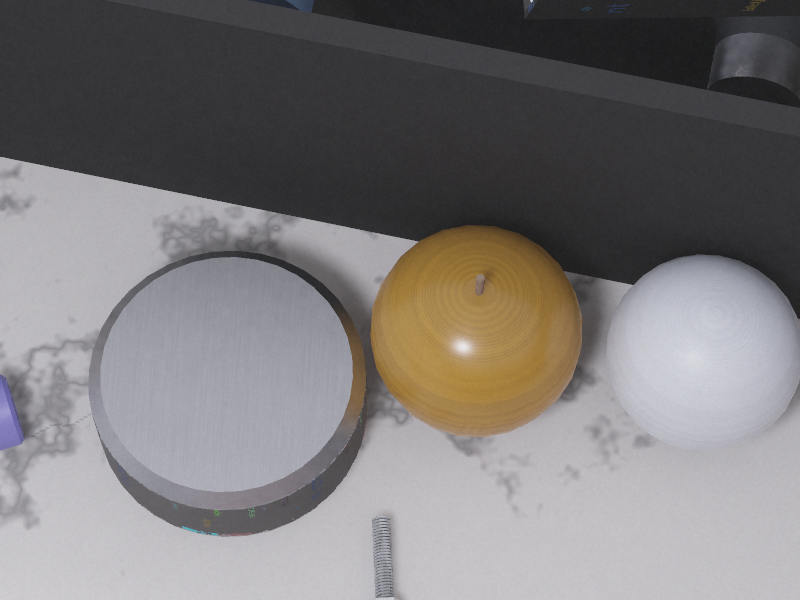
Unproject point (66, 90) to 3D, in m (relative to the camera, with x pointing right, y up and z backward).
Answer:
(-0.103, 0.065, -0.746)

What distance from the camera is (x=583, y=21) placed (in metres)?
0.819

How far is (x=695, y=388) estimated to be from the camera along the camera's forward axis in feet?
2.342

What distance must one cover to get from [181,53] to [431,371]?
0.119m

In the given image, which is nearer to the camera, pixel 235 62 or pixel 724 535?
pixel 235 62

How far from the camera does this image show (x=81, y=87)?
0.741m

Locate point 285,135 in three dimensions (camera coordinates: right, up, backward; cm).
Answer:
(-3.5, 5.1, -74.0)

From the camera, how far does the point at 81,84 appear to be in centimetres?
74.0

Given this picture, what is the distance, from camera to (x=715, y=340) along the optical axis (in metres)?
0.712

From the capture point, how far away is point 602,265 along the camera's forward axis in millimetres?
775

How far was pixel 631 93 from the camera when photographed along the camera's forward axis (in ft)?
2.217

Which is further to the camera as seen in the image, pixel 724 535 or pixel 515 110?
pixel 724 535

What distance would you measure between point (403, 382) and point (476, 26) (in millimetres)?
151

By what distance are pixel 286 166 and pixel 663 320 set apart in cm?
13.1

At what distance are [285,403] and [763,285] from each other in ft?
0.487

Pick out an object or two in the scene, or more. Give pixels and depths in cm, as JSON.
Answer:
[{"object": "bolt", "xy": [382, 558], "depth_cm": 73.9}]

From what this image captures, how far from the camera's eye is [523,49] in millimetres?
815

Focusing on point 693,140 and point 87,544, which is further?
point 87,544
